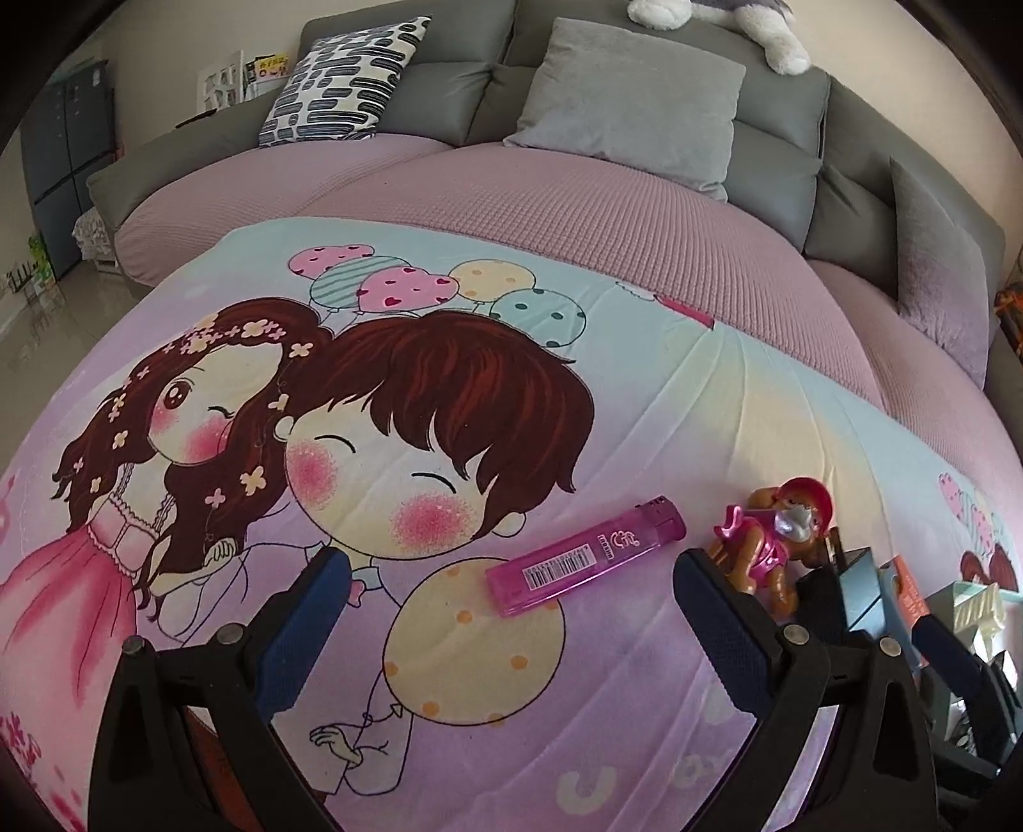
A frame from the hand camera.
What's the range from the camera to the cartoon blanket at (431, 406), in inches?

Roughly 7.0 in

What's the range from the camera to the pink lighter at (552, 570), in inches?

Roughly 5.3 in

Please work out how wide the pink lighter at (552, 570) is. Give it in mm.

Roughly 17 mm

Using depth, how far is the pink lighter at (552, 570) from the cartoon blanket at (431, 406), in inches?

Roughly 3.6 in

